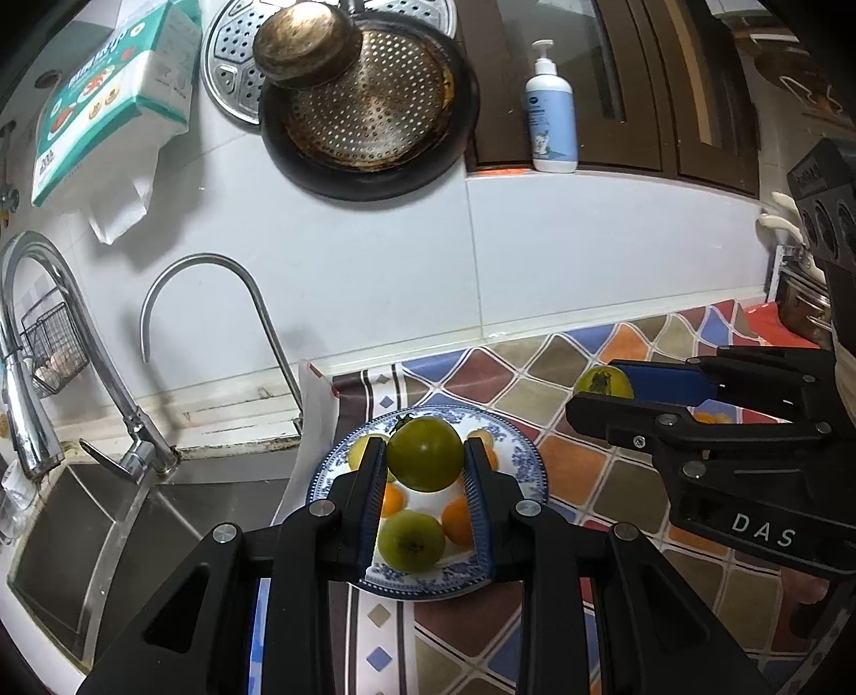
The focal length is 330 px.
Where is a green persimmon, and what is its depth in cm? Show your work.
Position in the image: (425, 454)
Edge pixels: (387, 454), (463, 454)
Size in the image = 463 - 387 = 76 px
Real size ~ 2.7 cm
Depth = focal length * real size / size in the image = 330 * 2.7 / 76 = 11.7 cm
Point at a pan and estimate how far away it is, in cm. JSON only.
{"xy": [369, 101], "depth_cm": 22.7}
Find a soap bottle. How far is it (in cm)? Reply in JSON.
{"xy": [551, 115], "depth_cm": 28.4}
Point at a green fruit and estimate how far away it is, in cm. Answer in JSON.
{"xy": [410, 540], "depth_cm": 20.1}
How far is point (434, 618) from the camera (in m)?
0.180
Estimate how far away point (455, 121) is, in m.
0.253
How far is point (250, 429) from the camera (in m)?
0.403
